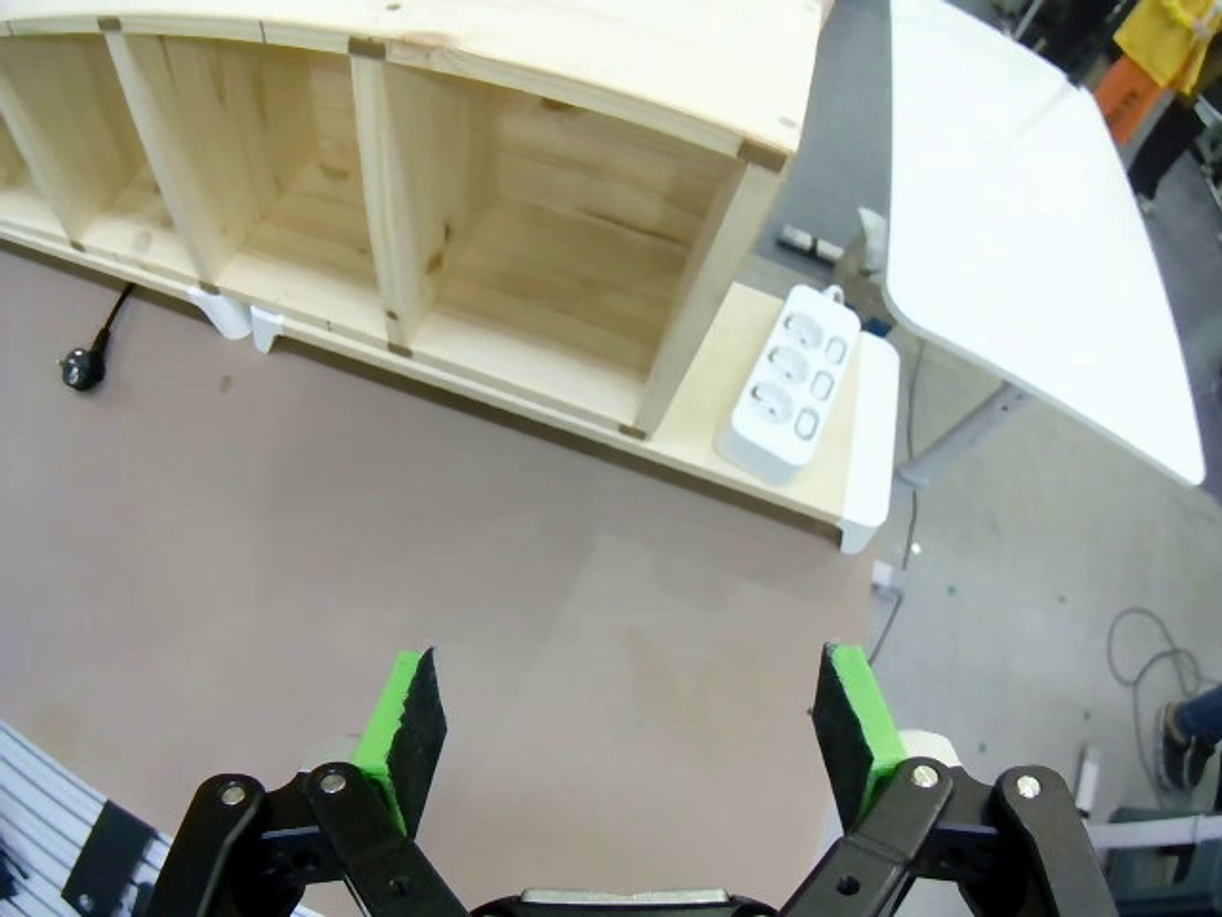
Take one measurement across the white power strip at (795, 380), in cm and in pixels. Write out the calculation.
Physical size ~ 6.8 cm
Edges: (757, 362), (832, 399)
Apparent size = sqrt((832 - 757)**2 + (399 - 362)**2) = 84 px
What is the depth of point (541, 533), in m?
0.538
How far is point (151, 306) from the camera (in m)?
0.552
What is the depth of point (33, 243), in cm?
50.5
